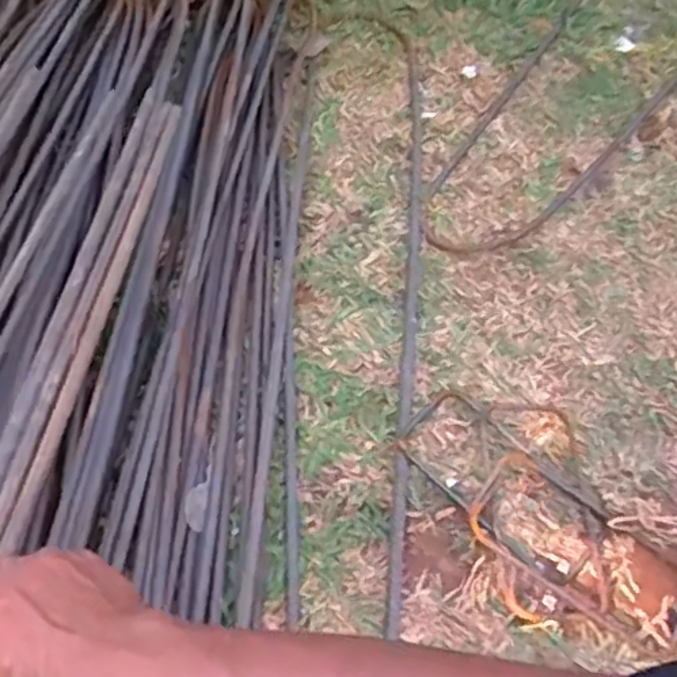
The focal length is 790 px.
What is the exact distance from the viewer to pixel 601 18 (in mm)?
1837

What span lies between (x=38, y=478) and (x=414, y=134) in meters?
1.031

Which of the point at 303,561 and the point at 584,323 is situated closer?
the point at 303,561

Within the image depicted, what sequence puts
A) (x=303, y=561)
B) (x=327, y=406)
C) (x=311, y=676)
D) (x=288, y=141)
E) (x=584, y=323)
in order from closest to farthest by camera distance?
1. (x=311, y=676)
2. (x=303, y=561)
3. (x=327, y=406)
4. (x=584, y=323)
5. (x=288, y=141)

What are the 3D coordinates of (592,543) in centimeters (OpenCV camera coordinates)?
(29.5, 23.8, 93.0)

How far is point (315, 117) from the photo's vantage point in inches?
55.29

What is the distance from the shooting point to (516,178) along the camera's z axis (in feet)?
4.421

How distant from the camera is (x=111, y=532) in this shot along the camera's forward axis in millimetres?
821

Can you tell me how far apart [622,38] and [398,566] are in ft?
4.691

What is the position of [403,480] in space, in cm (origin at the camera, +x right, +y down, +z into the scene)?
(7.8, 17.1, 95.5)

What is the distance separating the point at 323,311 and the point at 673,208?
68.2cm

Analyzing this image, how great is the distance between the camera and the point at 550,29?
5.819ft

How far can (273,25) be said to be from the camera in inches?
59.06

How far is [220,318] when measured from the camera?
102.3 centimetres

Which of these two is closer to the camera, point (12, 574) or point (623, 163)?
point (12, 574)

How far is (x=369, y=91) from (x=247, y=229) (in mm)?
476

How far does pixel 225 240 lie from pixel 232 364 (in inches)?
8.17

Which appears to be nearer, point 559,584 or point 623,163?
point 559,584

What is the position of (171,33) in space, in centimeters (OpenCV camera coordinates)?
(-29.0, -53.1, 135.1)

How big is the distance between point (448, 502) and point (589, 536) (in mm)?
167

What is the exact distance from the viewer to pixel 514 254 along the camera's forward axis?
1.210 m

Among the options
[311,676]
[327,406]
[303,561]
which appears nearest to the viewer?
[311,676]

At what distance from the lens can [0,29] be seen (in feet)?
4.130
